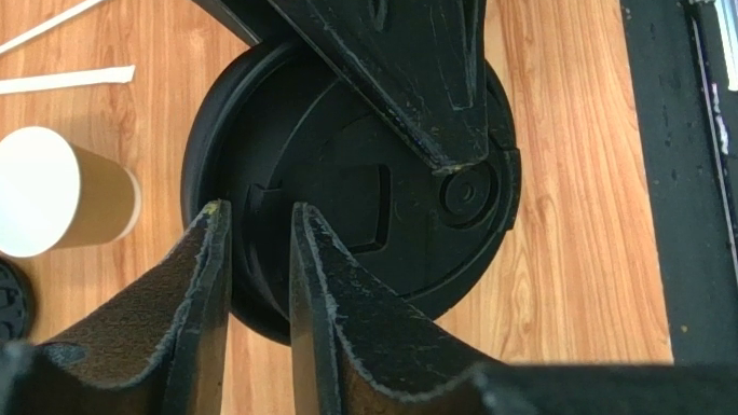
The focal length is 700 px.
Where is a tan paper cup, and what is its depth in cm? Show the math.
Pixel: (55, 193)
Edge pixels: (46, 128), (67, 246)
Size in pixels = √((67 - 46)² + (246 - 128)²) = 120 px
Actual size ≈ 8.1 cm
Depth = focal length × actual size / size in pixels = 700 × 8.1 / 120 = 47.2 cm
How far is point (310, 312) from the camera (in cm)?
8.9
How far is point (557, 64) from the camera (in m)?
0.431
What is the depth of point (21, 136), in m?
0.488
